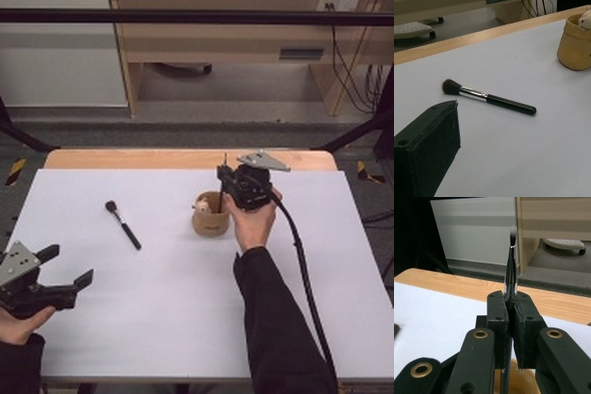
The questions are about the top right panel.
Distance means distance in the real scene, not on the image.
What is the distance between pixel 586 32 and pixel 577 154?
19.2 cm

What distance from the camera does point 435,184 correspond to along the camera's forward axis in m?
0.077

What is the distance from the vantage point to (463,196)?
0.206 metres

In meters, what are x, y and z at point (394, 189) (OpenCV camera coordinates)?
(-0.029, 0.027, 0.066)

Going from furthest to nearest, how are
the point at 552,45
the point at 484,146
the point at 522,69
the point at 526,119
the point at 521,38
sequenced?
the point at 521,38, the point at 552,45, the point at 522,69, the point at 526,119, the point at 484,146

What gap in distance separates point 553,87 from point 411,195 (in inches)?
11.23

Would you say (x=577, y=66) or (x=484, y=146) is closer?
(x=484, y=146)

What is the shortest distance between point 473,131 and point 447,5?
1376mm

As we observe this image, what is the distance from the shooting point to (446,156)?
85 mm

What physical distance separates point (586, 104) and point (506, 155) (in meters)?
0.144

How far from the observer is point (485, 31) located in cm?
54.1

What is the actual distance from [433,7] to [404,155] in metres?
1.520

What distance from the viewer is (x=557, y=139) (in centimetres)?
24.4

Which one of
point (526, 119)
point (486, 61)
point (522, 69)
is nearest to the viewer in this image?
point (526, 119)

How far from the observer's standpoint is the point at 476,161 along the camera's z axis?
0.234m

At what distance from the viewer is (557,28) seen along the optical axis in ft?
1.605

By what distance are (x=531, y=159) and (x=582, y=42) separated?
20.9 centimetres

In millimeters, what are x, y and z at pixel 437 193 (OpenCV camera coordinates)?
(-53, 94, 211)

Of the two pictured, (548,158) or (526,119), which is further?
(526,119)

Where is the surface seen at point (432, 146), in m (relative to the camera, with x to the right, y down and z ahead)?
(-0.020, 0.017, 0.074)

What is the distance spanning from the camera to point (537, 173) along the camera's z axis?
214mm

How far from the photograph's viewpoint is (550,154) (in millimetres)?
230

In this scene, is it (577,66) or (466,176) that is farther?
(577,66)
